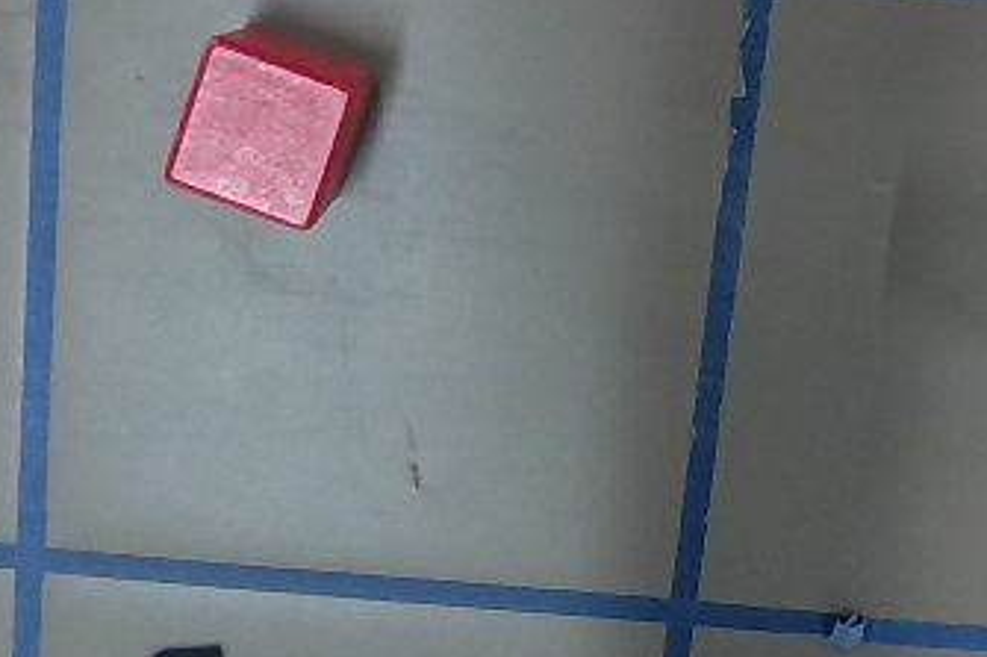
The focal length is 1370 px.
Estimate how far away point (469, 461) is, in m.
0.493
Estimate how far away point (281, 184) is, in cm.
42.5
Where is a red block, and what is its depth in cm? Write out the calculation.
Position in the image: (275, 107)
Endpoints: (188, 97), (349, 154)
Size in the image = √((349 − 188)² + (154 − 97)²) = 171 px
Actual size ≈ 5.2 cm
Distance = focal length × actual size ÷ size in the image = 1370 × 5.2 ÷ 171 = 41.7 cm
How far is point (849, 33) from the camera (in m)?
0.467
